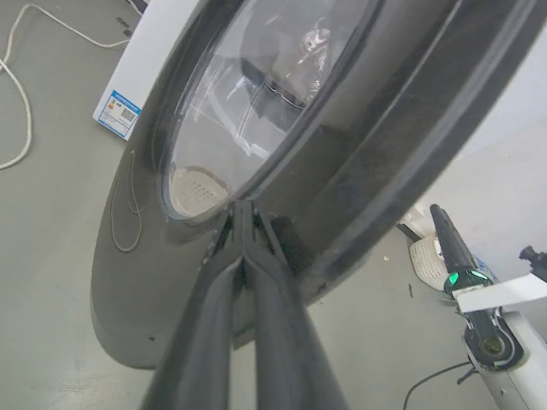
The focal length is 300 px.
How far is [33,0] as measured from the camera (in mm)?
701

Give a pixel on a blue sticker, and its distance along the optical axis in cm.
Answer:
(121, 112), 63.1 cm

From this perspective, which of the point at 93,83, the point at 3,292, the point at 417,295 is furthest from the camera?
the point at 417,295

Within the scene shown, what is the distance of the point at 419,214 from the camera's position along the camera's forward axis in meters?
1.508

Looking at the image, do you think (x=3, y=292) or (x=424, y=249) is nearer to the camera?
(x=3, y=292)

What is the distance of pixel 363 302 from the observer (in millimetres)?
1151

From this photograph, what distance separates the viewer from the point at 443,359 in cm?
135.7

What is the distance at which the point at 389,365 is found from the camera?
3.611 ft

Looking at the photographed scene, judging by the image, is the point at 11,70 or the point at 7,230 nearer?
the point at 7,230

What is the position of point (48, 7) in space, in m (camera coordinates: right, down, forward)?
(-0.608, -0.535, 0.724)

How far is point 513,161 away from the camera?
4.067ft

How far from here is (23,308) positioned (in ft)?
1.537

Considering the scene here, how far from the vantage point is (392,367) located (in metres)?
1.104

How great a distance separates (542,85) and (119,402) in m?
0.875

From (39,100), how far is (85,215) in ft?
0.954

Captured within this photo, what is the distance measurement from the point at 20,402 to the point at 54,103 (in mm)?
587

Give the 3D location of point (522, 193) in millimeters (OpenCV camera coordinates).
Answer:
(1055, -49, 1340)

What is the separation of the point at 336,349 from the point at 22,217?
88.8cm
